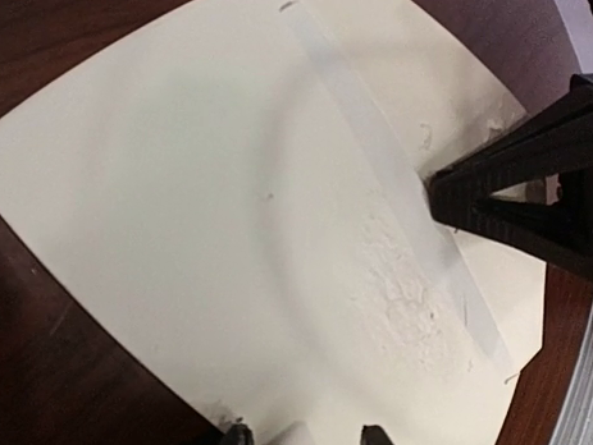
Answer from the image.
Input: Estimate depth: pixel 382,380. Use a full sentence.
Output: Pixel 382,380 has a depth from the camera of 12.8 cm.
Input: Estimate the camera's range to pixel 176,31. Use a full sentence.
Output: Pixel 176,31 appears at a camera distance of 9.7 cm.
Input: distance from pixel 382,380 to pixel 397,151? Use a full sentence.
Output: A straight line from pixel 382,380 to pixel 397,151 would be 7.7 cm long.
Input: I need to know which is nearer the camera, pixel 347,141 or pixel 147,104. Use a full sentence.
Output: The nearer to the camera, of pixel 347,141 and pixel 147,104, is pixel 147,104.
